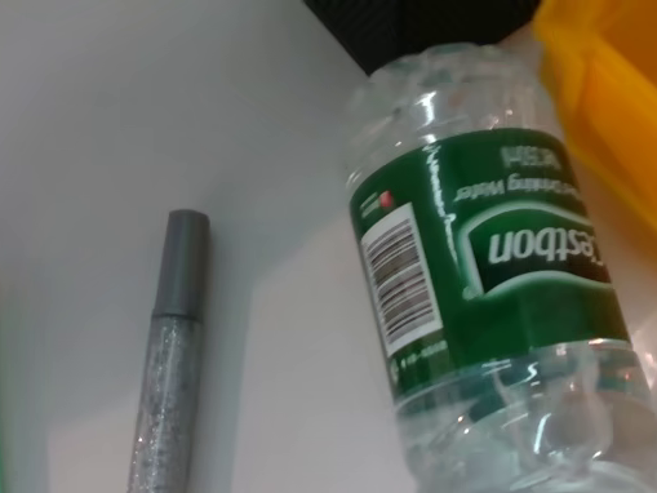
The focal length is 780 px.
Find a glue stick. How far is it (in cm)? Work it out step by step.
Position in the image: (160, 426)
Opposite edges: (138, 412), (195, 420)
Size in pixels = √((195 - 138)² + (420 - 412)²) = 58 px
Actual size ≈ 1.5 cm
Distance from the camera = focal length × actual size / size in pixels = 780 × 1.5 / 58 = 20.2 cm
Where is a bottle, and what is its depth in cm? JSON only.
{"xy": [515, 334], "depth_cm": 16.8}
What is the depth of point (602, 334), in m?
0.17
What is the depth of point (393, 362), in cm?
18.5
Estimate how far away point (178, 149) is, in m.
0.25
